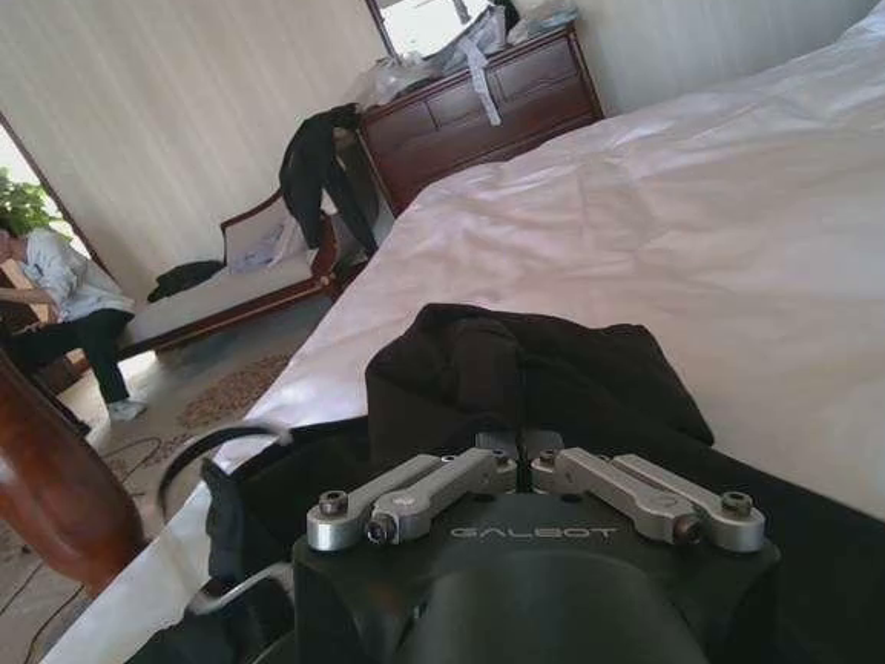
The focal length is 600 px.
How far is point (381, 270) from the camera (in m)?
1.008
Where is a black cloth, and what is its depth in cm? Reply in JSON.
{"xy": [312, 169], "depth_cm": 273.4}
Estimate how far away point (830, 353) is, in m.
0.384
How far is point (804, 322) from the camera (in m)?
0.424
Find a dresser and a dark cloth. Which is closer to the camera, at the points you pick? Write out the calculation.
Dresser: pixel (431, 134), depth: about 296.7 cm
Dark cloth: pixel (178, 279), depth: about 374.7 cm
Compare the depths: 296.7 < 374.7
Closer to the camera: dresser
